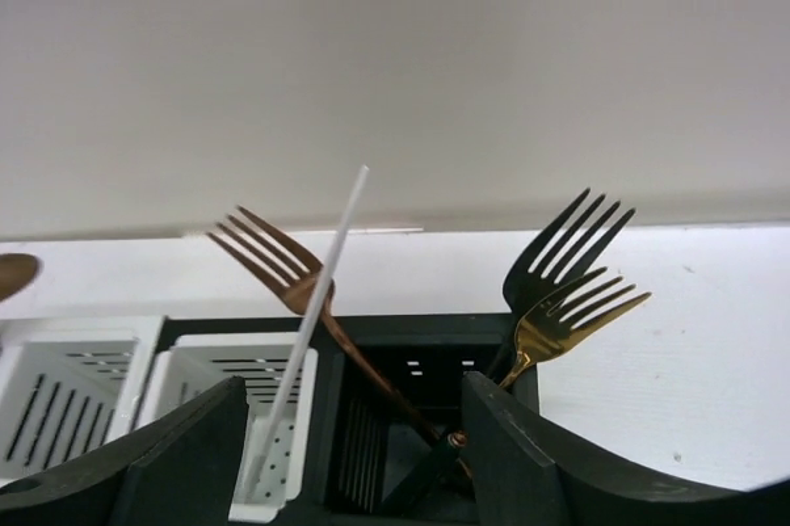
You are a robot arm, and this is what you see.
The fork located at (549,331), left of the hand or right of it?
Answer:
right
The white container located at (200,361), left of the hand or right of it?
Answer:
left
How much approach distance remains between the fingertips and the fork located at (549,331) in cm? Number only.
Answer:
4.7
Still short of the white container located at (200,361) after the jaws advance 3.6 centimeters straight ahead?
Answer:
yes
